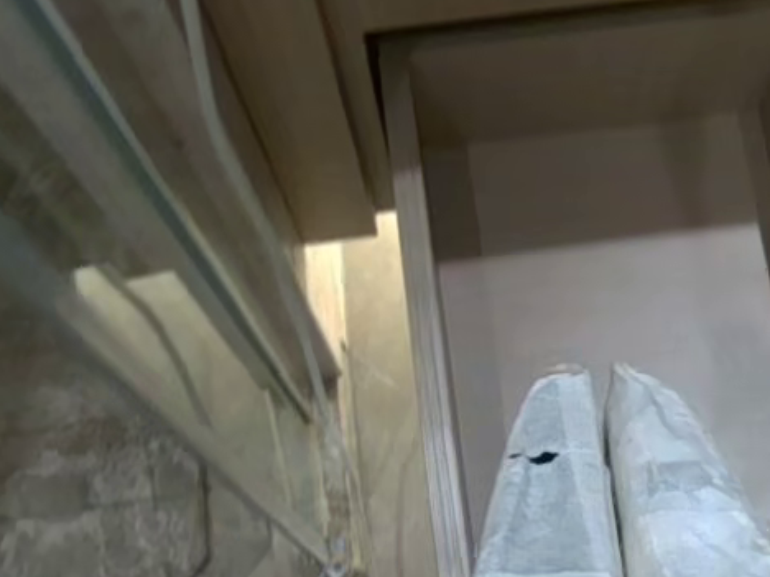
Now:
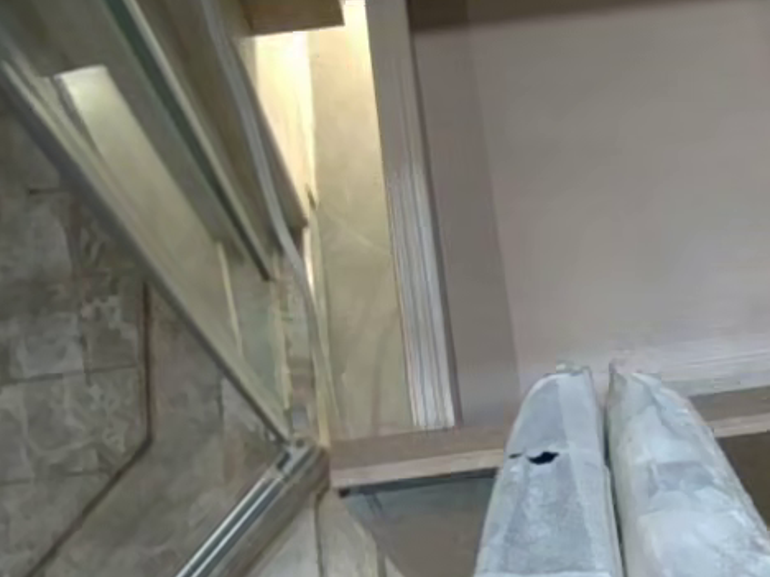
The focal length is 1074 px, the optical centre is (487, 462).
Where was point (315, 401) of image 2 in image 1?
[349, 529]
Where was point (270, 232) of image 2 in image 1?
[307, 380]
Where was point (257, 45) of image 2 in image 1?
[305, 252]
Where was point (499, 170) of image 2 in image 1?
[509, 378]
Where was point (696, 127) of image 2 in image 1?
[668, 342]
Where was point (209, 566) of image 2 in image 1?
out of view
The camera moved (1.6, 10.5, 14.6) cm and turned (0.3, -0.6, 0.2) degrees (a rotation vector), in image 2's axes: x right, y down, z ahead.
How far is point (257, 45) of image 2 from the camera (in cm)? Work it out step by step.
Same point in image 1: (305, 252)
Lens distortion: small
With the camera's turn undone = (305, 252) rotated by (-0.3, 0.6, -0.2) degrees = (316, 259)
Disparity in y = 259 - 45 = 214 px
Pixels from centre = 259 - 462 = -203 px
Depth = (focal length * move down - pixels from centre * move ahead) / disparity = (1074 * 10.5 - (-203) * 14.6) / 214 = (11277 - (-2963.8)) / 214 = 14240.8 / 214 = 66.5 cm
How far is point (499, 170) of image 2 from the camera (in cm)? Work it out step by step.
Same point in image 1: (509, 378)
Lens distortion: small
With the camera's turn undone = (509, 378) rotated by (-0.3, 0.6, -0.2) degrees = (520, 384)
Disparity in y = 384 - 170 = 214 px
Pixels from centre = 384 - 462 = -78 px
Depth = (focal length * move down - pixels from centre * move ahead) / disparity = (1074 * 10.5 - (-78) * 14.6) / 214 = (11277 - (-1138.8)) / 214 = 12415.8 / 214 = 58.0 cm
